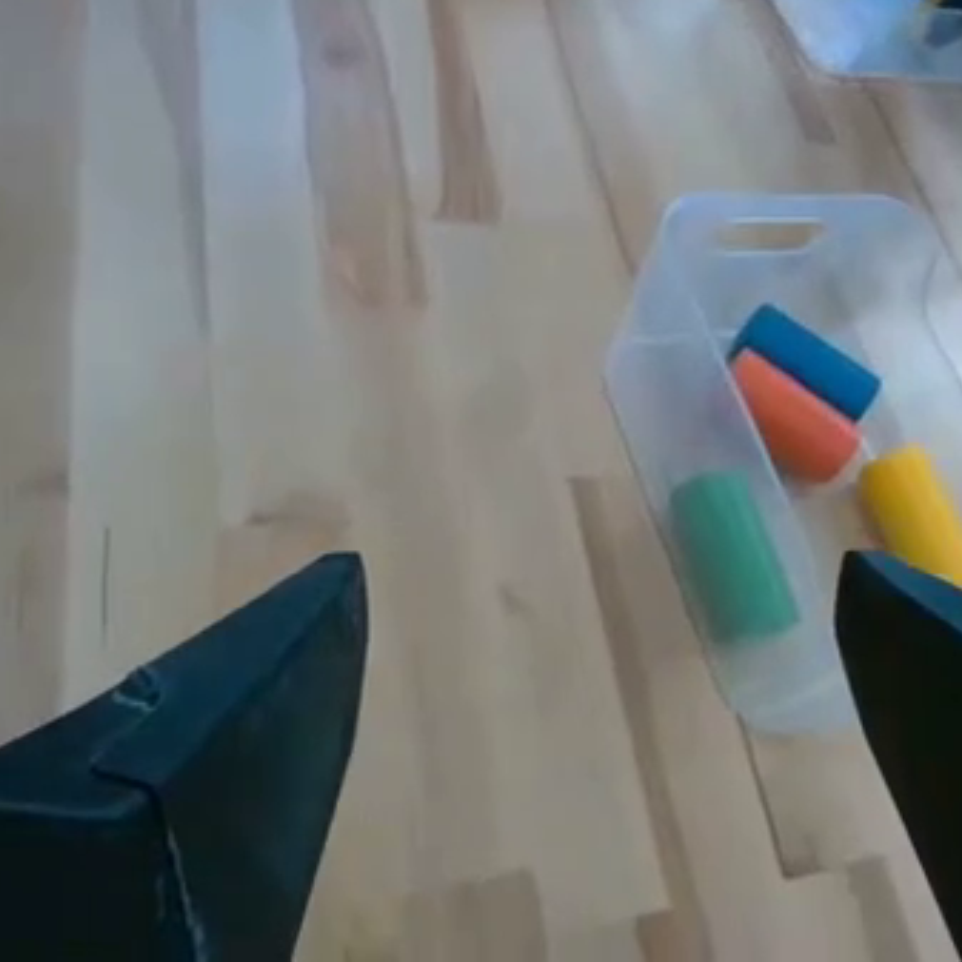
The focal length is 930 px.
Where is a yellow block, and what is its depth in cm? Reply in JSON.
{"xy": [906, 503], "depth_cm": 38.0}
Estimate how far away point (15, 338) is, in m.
0.319
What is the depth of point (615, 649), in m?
0.338
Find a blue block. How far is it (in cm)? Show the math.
Location: (775, 335)
Edges: (744, 328), (874, 393)
Size in the image = sqrt((874 - 744)**2 + (393 - 328)**2) = 145 px
Real size ~ 6.2 cm
Distance = focal length * real size / size in the image = 930 * 6.2 / 145 = 39.8 cm
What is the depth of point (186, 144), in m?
0.385
